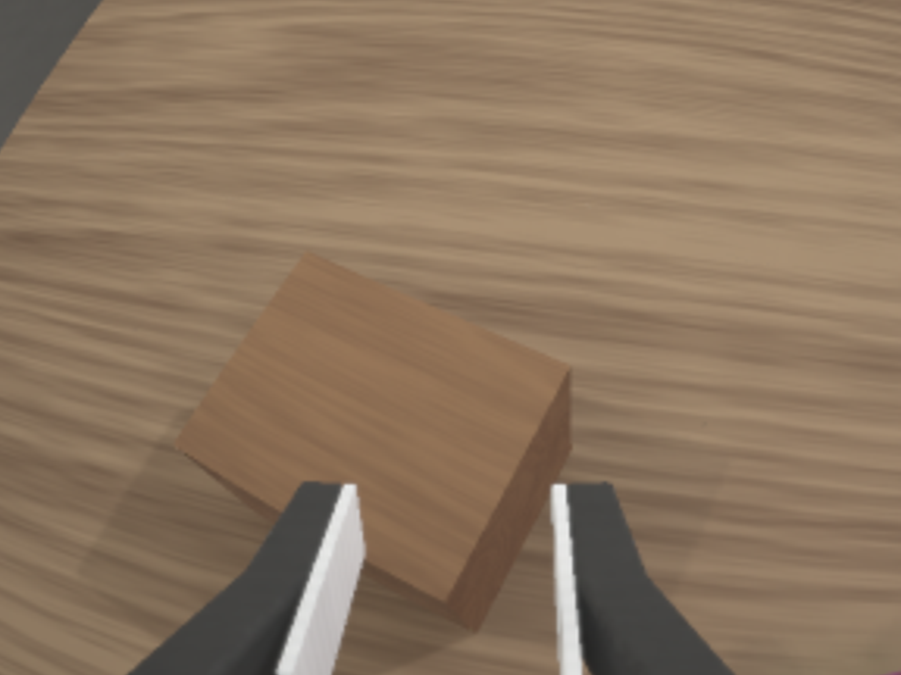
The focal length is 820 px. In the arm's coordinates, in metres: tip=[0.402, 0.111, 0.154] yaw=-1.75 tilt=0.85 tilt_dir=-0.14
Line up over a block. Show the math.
Block: at (392, 429)
Going straight down, the gripper lands at: (506, 613)
Gap right in the picture ≈ -0.018 m
Gap up in the picture ≈ 0.027 m
Picture right, in the arm's axes = (cos(yaw), sin(yaw)) = (cos(-1.75), sin(-1.75)) = (-0.178, -0.984)
Picture up, in the arm's axes = (-sin(yaw), cos(yaw)) = (0.984, -0.178)
Move = gap right · picture right + gap up · picture up = -0.018 · (-0.178, -0.984) + 0.027 · (0.984, -0.178) = (0.030, 0.013) m
Target = tip + move = (0.402, 0.111) + (0.030, 0.013) = (0.432, 0.124) m
Length of the move = √(0.030² + 0.013²) = 0.033 m
Lined up to begin with (within 0.02 m)? 0.033 ≥ 0.02, so no
